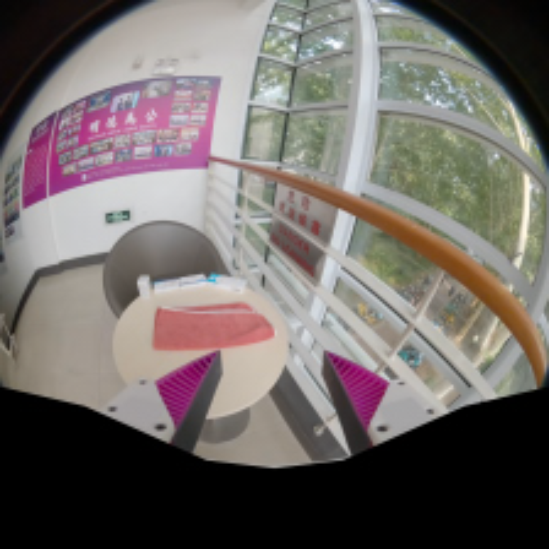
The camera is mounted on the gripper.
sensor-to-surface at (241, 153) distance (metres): 2.38
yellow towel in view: False.
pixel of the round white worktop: (148, 356)
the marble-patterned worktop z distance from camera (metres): Not visible.
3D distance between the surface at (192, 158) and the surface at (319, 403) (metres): 2.50
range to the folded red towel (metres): 0.65
